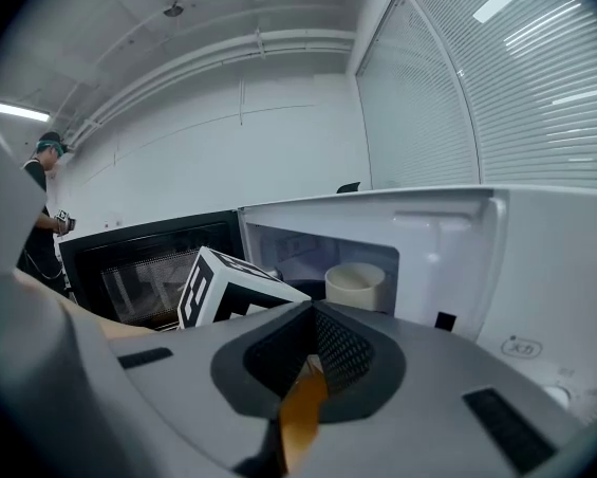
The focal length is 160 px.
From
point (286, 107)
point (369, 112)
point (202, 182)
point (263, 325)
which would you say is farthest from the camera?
point (202, 182)

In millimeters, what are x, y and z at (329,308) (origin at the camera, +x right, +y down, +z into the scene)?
(19, 45, 98)

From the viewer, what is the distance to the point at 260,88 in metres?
1.531

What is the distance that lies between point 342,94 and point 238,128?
1.350 metres

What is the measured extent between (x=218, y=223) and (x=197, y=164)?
2.098 metres

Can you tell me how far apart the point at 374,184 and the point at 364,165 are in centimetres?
27.4

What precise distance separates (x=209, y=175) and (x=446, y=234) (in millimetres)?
2247

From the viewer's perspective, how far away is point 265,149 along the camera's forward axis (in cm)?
169.7

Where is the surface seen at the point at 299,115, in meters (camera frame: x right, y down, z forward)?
(-0.012, -1.446, 1.582)

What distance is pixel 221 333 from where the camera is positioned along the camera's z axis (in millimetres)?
69

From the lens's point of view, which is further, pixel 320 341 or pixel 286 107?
pixel 286 107

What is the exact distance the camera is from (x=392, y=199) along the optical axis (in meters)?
0.075

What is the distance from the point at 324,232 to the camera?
0.127 m

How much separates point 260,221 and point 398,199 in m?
0.196

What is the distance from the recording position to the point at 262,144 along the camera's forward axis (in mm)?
1687

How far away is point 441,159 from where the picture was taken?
1.895ft

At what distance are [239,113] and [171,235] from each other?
2.136 meters

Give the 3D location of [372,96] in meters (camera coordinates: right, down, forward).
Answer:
(0.649, -1.289, 1.041)

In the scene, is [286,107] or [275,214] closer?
[275,214]

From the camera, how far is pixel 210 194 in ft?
6.041

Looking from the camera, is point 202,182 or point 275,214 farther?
point 202,182

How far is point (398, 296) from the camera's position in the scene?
0.085 metres

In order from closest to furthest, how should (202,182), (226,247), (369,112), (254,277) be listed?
(254,277), (226,247), (369,112), (202,182)
